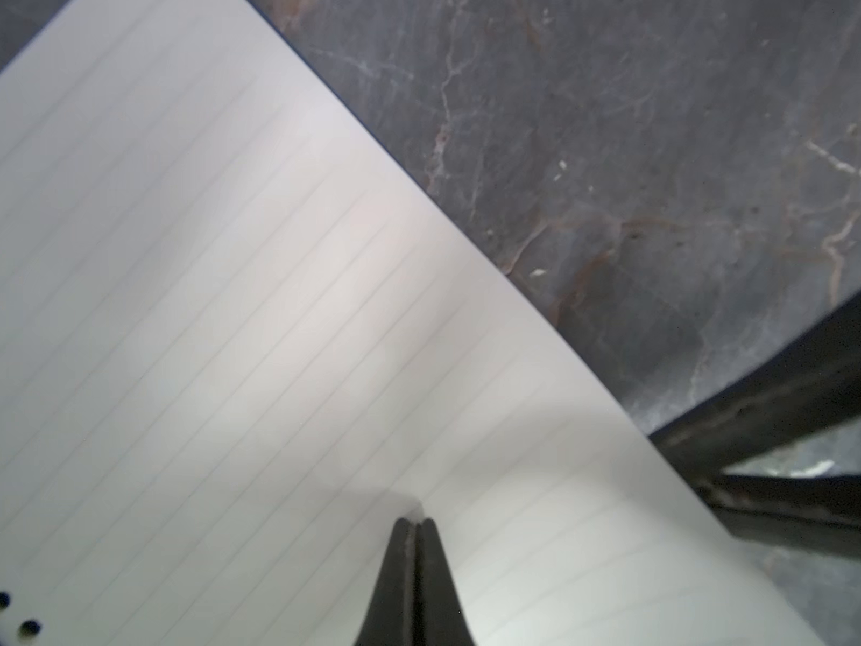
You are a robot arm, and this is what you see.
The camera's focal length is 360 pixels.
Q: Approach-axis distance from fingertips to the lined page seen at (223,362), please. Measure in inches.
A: Roughly 0.6 in ahead of the tips.
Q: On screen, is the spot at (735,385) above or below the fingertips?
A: In the shot, the spot at (735,385) is above the fingertips.
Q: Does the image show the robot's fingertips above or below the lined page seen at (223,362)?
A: The robot's fingertips appear below the lined page seen at (223,362) in the image.
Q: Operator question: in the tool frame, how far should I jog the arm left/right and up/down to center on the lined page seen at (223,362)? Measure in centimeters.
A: Aligning the claw with the lined page seen at (223,362) in the gripper's own frame takes 4.9 cm to the left and 3.9 cm up.
